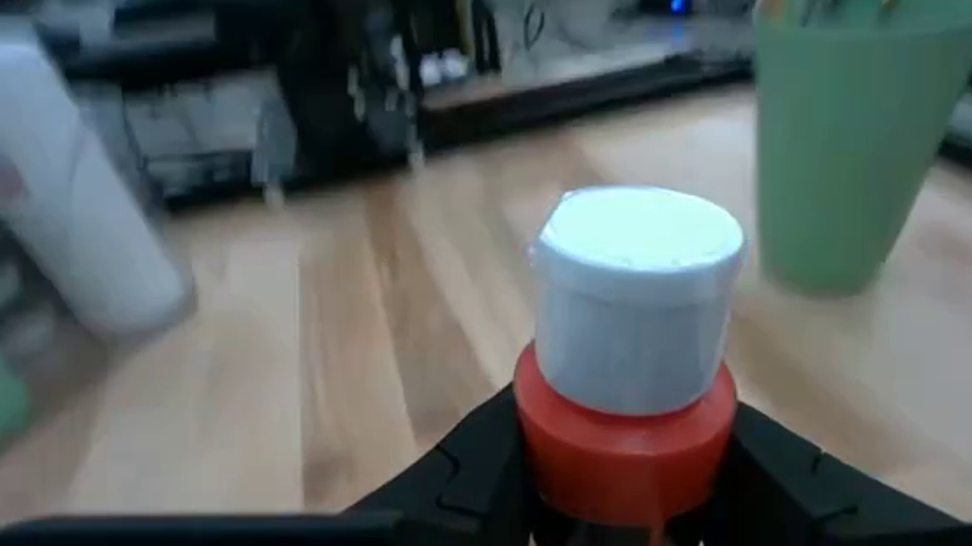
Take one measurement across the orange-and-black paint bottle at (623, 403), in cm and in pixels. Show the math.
Real span ≈ 3.1 cm
Opposite edges: (517, 399), (735, 409)
Span in the image = √((735 − 517)² + (409 − 399)²) = 218 px
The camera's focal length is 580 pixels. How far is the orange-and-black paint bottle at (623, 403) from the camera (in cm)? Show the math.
Distance = focal length × real span / span in the image = 580 × 3.1 / 218 = 8.2 cm
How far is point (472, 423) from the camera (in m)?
0.084
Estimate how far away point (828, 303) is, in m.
0.269
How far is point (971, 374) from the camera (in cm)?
22.5
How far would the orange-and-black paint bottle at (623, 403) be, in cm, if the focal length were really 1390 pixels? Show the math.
Distance = focal length × real span / span in the image = 1390 × 3.1 / 218 = 19.8 cm
